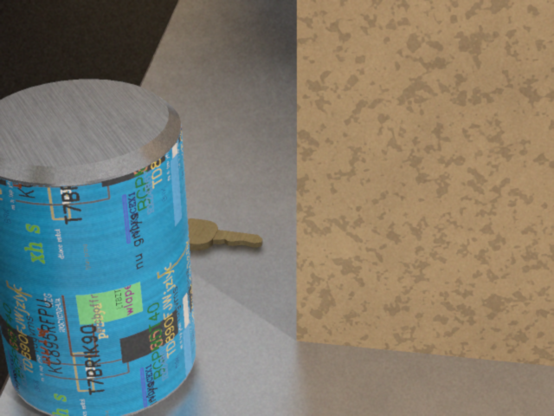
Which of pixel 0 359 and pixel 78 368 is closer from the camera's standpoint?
pixel 78 368

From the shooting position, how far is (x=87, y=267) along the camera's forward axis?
1.122 ft

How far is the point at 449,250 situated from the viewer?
1.271ft

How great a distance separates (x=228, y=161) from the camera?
0.552m

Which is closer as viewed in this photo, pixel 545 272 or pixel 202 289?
pixel 545 272

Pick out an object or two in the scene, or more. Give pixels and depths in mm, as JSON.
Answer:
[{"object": "can", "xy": [93, 248], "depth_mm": 339}]

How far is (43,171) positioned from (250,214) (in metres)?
0.192

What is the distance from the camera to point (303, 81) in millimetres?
360

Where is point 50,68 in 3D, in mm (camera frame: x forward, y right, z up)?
(2804, -622, 382)

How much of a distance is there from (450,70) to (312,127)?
54 millimetres

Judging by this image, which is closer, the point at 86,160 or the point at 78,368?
the point at 86,160

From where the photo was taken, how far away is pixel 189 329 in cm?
39.1

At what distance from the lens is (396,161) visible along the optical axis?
1.217ft

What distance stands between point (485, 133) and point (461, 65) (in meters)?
0.027

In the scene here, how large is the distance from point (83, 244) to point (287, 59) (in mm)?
355

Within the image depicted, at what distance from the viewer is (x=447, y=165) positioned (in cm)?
36.8

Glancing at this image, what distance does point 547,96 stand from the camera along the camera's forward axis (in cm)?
34.8

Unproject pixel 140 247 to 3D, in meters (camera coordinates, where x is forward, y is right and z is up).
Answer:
(0.347, -0.046, -0.013)
